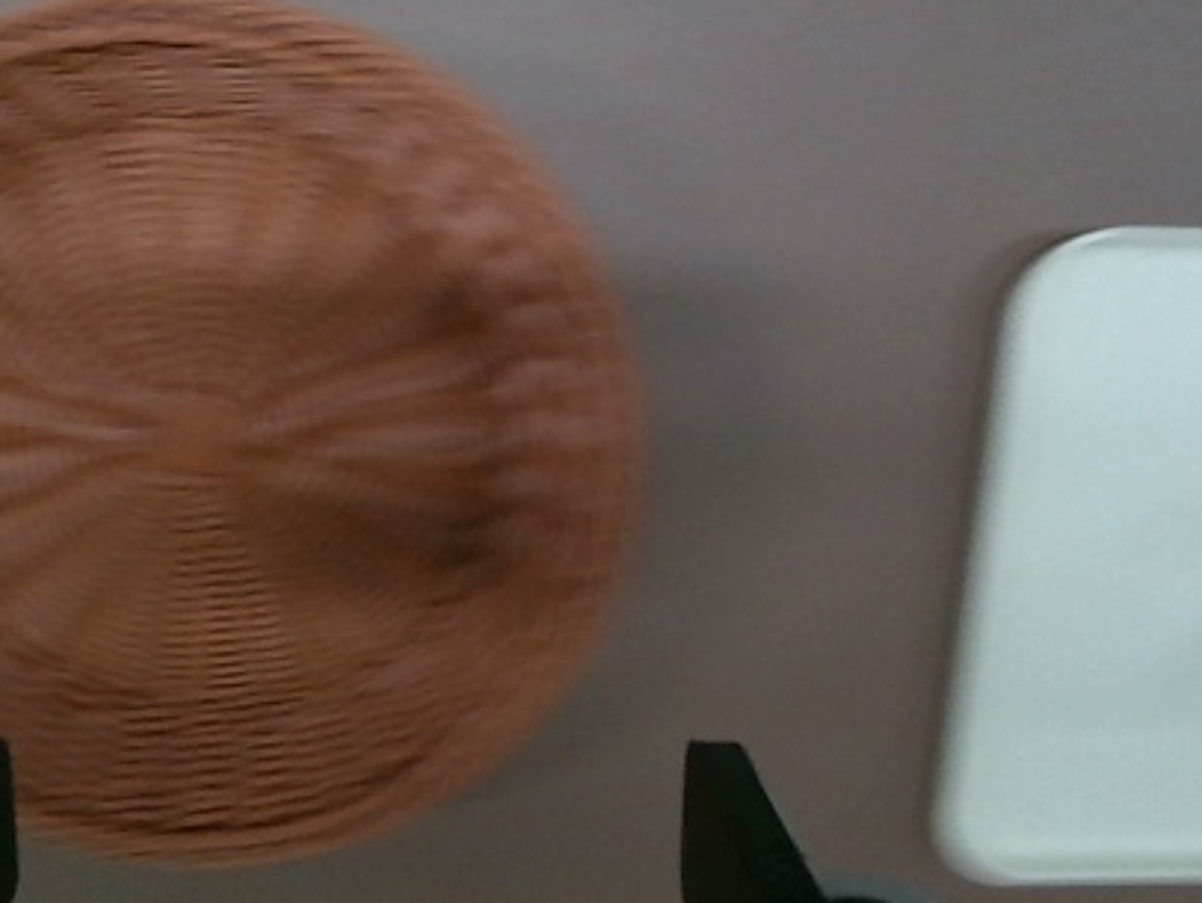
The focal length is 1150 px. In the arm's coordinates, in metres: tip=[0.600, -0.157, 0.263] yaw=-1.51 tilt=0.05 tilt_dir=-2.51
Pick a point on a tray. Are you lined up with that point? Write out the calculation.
Tray: pixel (1176, 552)
Going straight down, the gripper lands at: (387, 396)
Gap right in the picture: about 0.304 m
Gap up in the picture: about -0.070 m
Picture right, in the arm's axes = (cos(yaw), sin(yaw)) = (cos(-1.51), sin(-1.51)) = (0.061, -0.998)
Picture up, in the arm's axes = (-sin(yaw), cos(yaw)) = (0.998, 0.061)
Move = gap right * picture right + gap up * picture up = 0.304 * (0.061, -0.998) + (-0.070) * (0.998, 0.061) = (-0.051, -0.308) m
Goal = tip + move = (0.600, -0.157) + (-0.051, -0.308) = (0.549, -0.465) m
Distance to move = sqrt((-0.051)^2 + (-0.308)^2) = 0.312 m
Lined up (within 0.02 m)? 0.312 >= 0.02, so no
